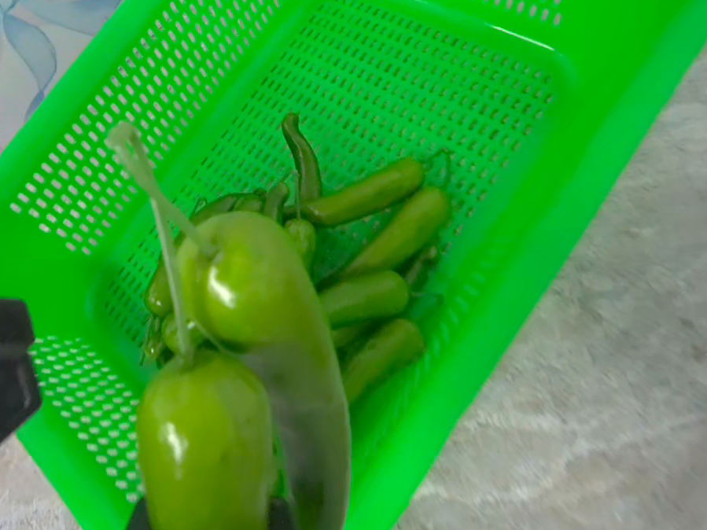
Q: Distance to pixel (189,143) exceeds distance to pixel (610,356) by how much?
[1] 4.4 inches [2] 9.6 inches [3] 20.8 inches [4] 2.0 inches
A: [4] 2.0 inches
Q: Where along the depth axis is pixel (539,522), counting from the camera?
[1] 11.1 inches [2] 20.0 inches
A: [1] 11.1 inches
Q: what is distance of pixel (318,11) to the camera
[1] 15.2 inches [2] 27.7 inches
A: [1] 15.2 inches
Q: Verify: pixel (168,112) has smaller depth from the camera than pixel (57,445).
[1] Yes [2] No
A: [2] No
Q: What's the distance to pixel (488,465) from the camera position?
[1] 11.5 inches [2] 37.4 inches [3] 20.7 inches [4] 6.4 inches
A: [1] 11.5 inches
Q: What is the true 3D distance from pixel (168,112) to pixel (57,445)?
[1] 8.2 inches [2] 17.2 inches
A: [1] 8.2 inches
